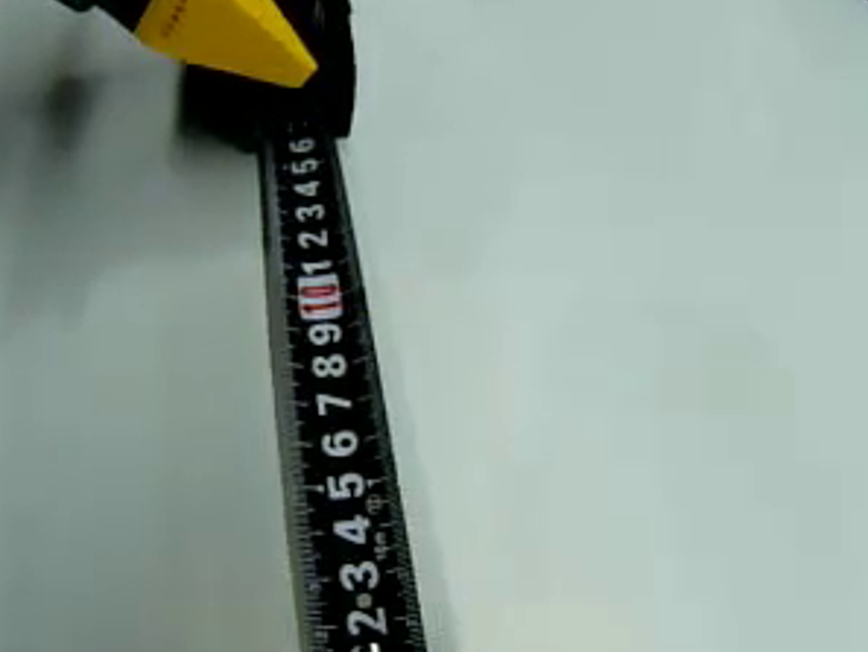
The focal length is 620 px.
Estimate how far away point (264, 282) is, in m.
0.178
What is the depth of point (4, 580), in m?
0.142
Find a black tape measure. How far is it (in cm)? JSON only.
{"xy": [352, 554], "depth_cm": 11.8}
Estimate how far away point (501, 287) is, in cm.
16.8
